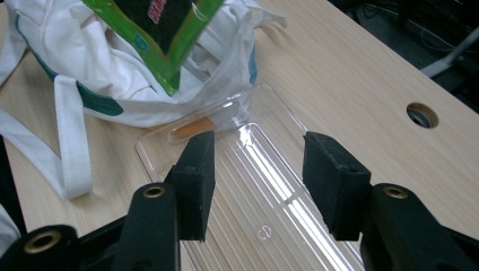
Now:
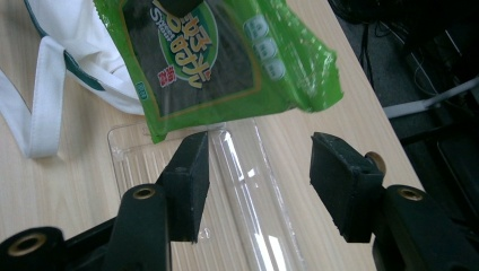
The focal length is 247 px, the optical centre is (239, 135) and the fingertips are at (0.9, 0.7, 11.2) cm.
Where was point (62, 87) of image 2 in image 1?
[83, 120]
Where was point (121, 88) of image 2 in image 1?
[136, 97]
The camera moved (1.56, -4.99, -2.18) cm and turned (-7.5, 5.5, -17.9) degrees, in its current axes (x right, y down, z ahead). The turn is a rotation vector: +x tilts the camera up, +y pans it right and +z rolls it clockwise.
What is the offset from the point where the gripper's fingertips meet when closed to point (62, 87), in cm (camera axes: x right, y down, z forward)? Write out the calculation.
Same point in image 1: (83, 120)
Lens distortion: small
Corrected for the turn = (83, 120) rotated by (7.5, -5.5, 17.9) degrees = (61, 29)
Parallax in y = 29 - 87 = -58 px
Pixels from centre = 29 - 135 = -106 px
Depth = (focal length · move down - pixels from centre · move ahead) / parallax = (247 · (-4.99) - (-106) · (-2.18)) / (-58) = (-1232.53 - 231.08) / (-58) = -1463.61 / (-58) = 25.2 cm
Right of the camera = (x - centre x) · depth / focal length = (62 - 239) · 25.2 / 247 = -18.1 cm
Down from the camera = (y - centre y) · depth / focal length = (87 - 135) · 25.2 / 247 = -4.9 cm
From the fingertips = (right, down, depth) - fingertips = (-18.1, -4.9, 25.2) - (0.9, 0.7, 11.2) = (-19.0, -5.6, 14.0) cm
Would the fingertips close on that exact spot? no
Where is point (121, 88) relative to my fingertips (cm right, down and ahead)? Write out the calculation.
Same point in image 1: (136, 97)
Lens distortion: small
Corrected for the turn = (136, 97) rotated by (7.5, -5.5, 17.9) degrees = (126, 24)
Parallax in y = 24 - 88 = -64 px
Pixels from centre = 24 - 135 = -111 px
Depth = (focal length · move down - pixels from centre · move ahead) / parallax = (247 · (-4.99) - (-111) · (-2.18)) / (-64) = (-1232.53 - 241.98) / (-64) = -1474.51 / (-64) = 23.0 cm
Right of the camera = (x - centre x) · depth / focal length = (121 - 239) · 23.0 / 247 = -11.0 cm
Down from the camera = (y - centre y) · depth / focal length = (88 - 135) · 23.0 / 247 = -4.4 cm
From the fingertips = (right, down, depth) - fingertips = (-11.0, -4.4, 23.0) - (0.9, 0.7, 11.2) = (-11.9, -5.1, 11.8) cm
Would the fingertips close on that exact spot? no
